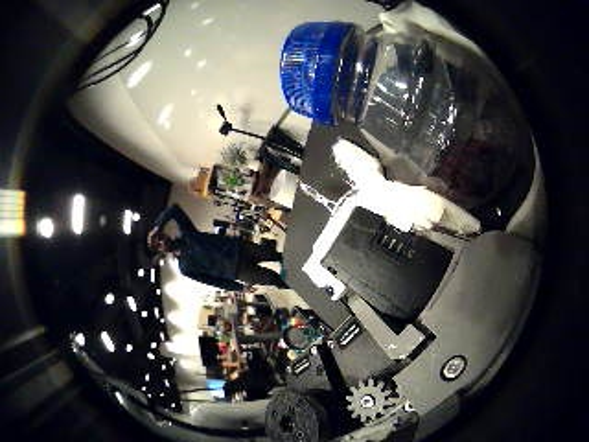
**Question:** From where the camera is, is pixel (238, 264) the more distant one compared to pixel (240, 124)?
**Answer:** Yes.

**Question:** From where the camera is, is pixel (277, 94) the more distant one compared to pixel (183, 267)?
**Answer:** No.

**Question:** From where the camera is, is pixel (262, 115) the more distant one compared to pixel (199, 181)?
**Answer:** No.

**Question:** What's the camera's distance to pixel (258, 166)?
**Answer:** 136.7 centimetres.

**Question:** What's the 3D distance pixel (238, 264) to pixel (262, 115)?
**Answer:** 116.5 centimetres.

